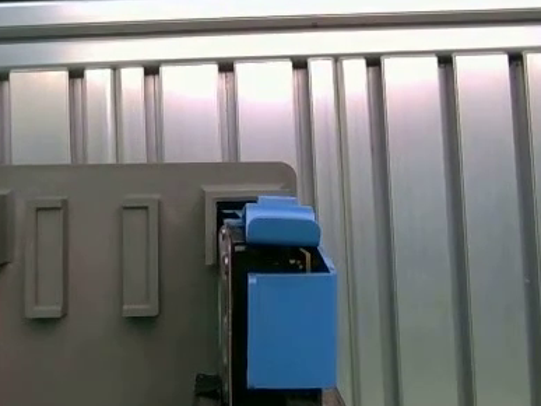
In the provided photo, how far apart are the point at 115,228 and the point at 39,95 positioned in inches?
3.20

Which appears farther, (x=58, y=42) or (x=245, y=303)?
(x=58, y=42)

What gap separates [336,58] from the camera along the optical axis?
0.297 metres

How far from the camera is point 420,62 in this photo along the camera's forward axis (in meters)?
0.302

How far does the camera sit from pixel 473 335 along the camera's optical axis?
1.010 ft

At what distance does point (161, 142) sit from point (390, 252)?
0.136 metres

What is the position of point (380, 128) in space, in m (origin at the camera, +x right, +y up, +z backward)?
(0.059, 0.041, -0.302)

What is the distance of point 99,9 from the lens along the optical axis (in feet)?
0.918

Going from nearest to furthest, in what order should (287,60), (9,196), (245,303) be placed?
(245,303)
(9,196)
(287,60)

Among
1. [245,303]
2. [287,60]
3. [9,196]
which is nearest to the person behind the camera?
[245,303]

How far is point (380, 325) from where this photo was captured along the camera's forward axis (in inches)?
11.94

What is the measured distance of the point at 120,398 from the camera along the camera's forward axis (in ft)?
0.919

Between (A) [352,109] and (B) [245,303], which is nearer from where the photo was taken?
(B) [245,303]

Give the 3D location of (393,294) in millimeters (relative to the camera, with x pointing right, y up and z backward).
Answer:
(65, -48, -304)

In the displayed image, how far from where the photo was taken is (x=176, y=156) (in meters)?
0.287

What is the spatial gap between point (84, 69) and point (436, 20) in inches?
7.65

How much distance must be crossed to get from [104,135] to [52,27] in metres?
0.063

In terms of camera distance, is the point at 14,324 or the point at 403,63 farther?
the point at 403,63

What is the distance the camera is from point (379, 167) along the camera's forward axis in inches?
11.90

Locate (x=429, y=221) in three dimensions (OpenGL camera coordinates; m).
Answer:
(0.085, -0.010, -0.304)

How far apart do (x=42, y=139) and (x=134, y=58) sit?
64mm

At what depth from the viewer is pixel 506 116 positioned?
307mm

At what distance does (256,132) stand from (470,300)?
5.75 inches
